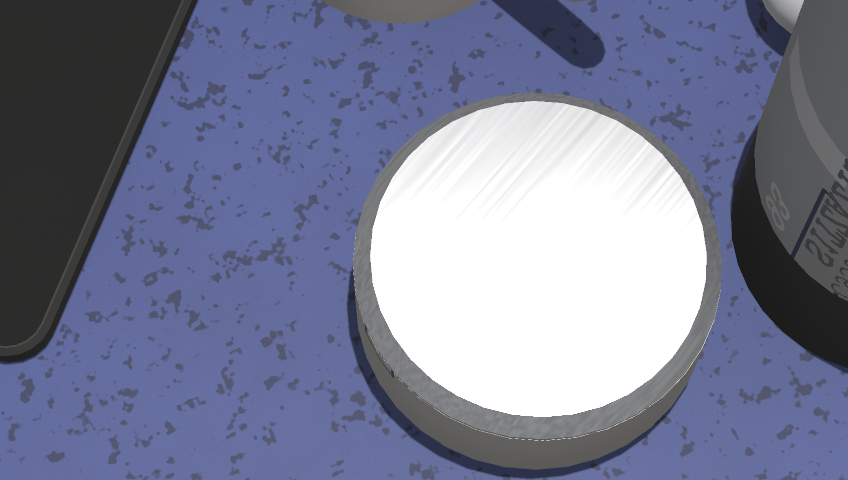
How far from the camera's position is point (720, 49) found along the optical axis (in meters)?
0.551

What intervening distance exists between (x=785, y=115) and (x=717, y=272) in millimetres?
52

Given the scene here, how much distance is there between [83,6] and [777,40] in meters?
0.177

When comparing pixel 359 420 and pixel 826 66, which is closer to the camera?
pixel 826 66

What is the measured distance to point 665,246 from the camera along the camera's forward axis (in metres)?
0.494

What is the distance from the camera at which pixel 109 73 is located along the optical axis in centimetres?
53.9

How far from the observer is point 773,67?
1.801 ft

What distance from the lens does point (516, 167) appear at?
1.644 ft

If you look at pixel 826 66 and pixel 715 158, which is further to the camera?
pixel 715 158

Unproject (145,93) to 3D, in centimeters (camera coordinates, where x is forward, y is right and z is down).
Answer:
(53.7, -6.9, -3.6)

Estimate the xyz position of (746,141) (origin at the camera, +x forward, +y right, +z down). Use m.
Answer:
(0.542, 0.081, -0.025)

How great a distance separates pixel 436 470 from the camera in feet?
1.678

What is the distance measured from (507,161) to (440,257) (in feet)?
0.093

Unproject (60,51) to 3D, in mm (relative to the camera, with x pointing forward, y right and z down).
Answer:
(541, -91, -47)

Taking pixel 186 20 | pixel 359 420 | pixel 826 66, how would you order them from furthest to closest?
pixel 186 20, pixel 359 420, pixel 826 66

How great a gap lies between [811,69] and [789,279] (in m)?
0.081

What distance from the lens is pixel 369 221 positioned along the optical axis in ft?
1.632

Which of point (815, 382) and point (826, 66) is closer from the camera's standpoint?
point (826, 66)

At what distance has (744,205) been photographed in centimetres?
51.2

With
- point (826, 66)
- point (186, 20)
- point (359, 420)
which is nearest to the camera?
point (826, 66)

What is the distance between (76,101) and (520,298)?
127 mm

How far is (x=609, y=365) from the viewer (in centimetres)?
48.4

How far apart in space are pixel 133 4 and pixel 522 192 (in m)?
0.117
